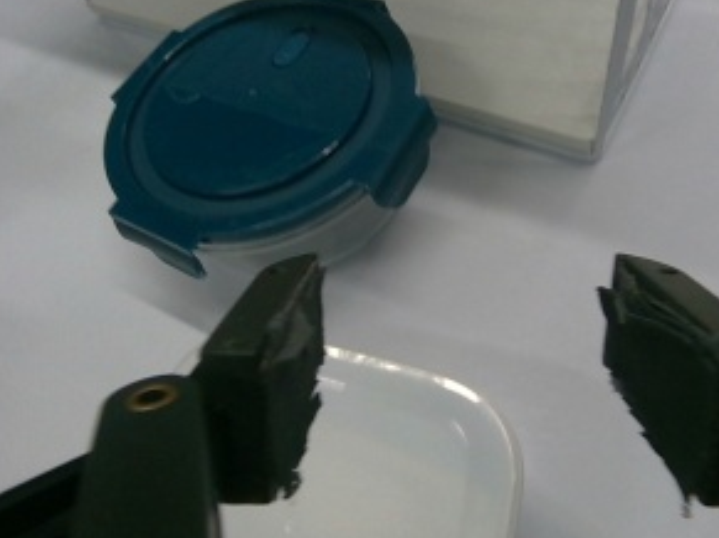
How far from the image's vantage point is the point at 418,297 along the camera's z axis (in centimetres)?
25.9

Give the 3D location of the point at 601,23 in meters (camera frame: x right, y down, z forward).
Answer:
(0.136, -0.139, 0.287)

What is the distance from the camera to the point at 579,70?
27.6 centimetres

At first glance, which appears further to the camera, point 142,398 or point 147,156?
point 147,156

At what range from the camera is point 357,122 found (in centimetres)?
22.7

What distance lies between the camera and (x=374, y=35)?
251 millimetres

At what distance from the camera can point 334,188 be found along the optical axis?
0.709 ft

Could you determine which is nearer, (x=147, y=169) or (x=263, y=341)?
(x=263, y=341)

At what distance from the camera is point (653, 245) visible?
0.782ft

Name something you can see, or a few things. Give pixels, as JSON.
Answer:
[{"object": "wire basket", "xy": [626, 40]}]

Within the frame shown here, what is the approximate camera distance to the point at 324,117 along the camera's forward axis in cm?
23.2

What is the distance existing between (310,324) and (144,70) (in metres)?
0.238

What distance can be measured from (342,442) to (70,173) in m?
0.255

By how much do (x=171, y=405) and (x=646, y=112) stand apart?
0.286 meters

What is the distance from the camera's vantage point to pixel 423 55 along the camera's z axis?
0.310 metres

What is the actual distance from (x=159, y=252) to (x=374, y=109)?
0.111 m

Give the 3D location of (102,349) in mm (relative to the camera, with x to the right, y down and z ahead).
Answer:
(-131, 41, 293)

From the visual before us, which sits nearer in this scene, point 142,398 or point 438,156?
point 142,398
